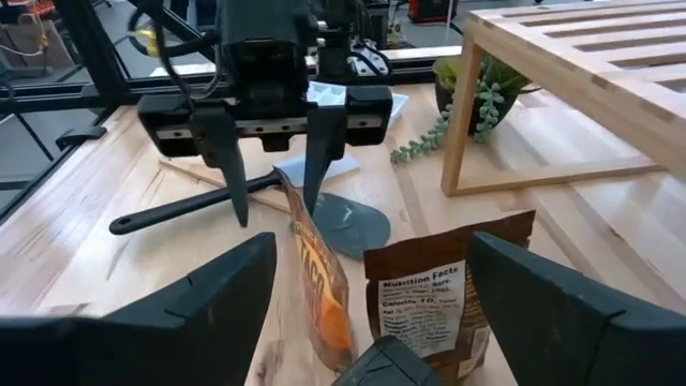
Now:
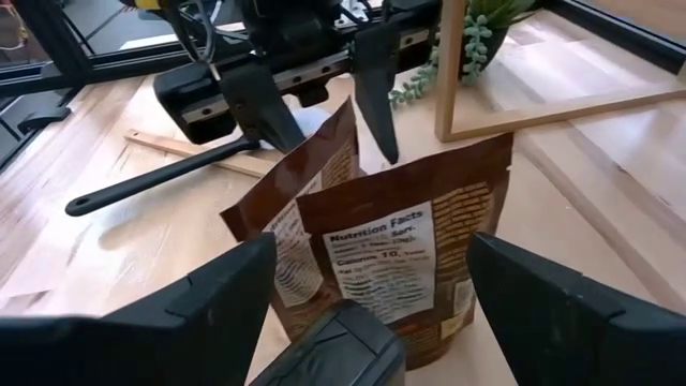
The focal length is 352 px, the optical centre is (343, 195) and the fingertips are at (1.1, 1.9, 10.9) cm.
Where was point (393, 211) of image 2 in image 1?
[436, 266]
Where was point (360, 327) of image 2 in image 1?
[403, 360]
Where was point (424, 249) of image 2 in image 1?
[456, 298]
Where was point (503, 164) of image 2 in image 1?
[524, 235]
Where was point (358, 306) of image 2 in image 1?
[399, 342]
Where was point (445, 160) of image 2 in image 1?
[478, 229]
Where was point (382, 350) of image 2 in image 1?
[423, 381]
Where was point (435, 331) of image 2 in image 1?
[454, 370]
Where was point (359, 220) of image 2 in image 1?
[409, 271]
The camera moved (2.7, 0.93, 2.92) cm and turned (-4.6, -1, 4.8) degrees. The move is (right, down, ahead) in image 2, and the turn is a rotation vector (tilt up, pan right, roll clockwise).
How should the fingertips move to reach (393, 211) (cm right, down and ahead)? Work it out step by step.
In image 1: (436, 266)
Lens distortion: small
With the camera's turn undone = (436, 266) rotated by (4.6, 1, -4.8) degrees = (446, 229)
Disparity in x = 446 - 393 = 53 px
Pixels from centre = 446 - 343 = 103 px
Depth = (focal length * move right - pixels from centre * move ahead) / disparity = (352 * 2.7 - 103 * 2.92) / 53 = (950.4 - 300.76) / 53 = 649.64 / 53 = 12.3 cm
Right of the camera = (x - centre x) * depth / focal length = (393 - 343) * 12.3 / 352 = 1.7 cm
Down from the camera = (y - centre y) * depth / focal length = (211 - 195) * 12.3 / 352 = 0.6 cm
From the fingertips = (right, down, depth) - fingertips = (1.7, 0.6, 12.3) - (1.1, 1.9, 10.9) = (0.6, -1.3, 1.4) cm
Would the fingertips close on that exact spot? no
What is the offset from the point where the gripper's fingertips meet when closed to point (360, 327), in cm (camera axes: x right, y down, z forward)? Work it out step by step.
In image 1: (403, 360)
Lens distortion: small
With the camera's turn undone = (403, 360) rotated by (4.6, 1, -4.8) degrees = (419, 322)
Disparity in x = 419 - 360 = 59 px
Pixels from centre = 419 - 343 = 76 px
Depth = (focal length * move right - pixels from centre * move ahead) / disparity = (352 * 2.7 - 76 * 2.92) / 59 = (950.4 - 221.92) / 59 = 728.48 / 59 = 12.3 cm
Right of the camera = (x - centre x) * depth / focal length = (360 - 343) * 12.3 / 352 = 0.6 cm
Down from the camera = (y - centre y) * depth / focal length = (327 - 195) * 12.3 / 352 = 4.6 cm
From the fingertips = (right, down, depth) - fingertips = (0.6, 4.6, 12.3) - (1.1, 1.9, 10.9) = (-0.5, 2.7, 1.4) cm
Would the fingertips close on that exact spot? no
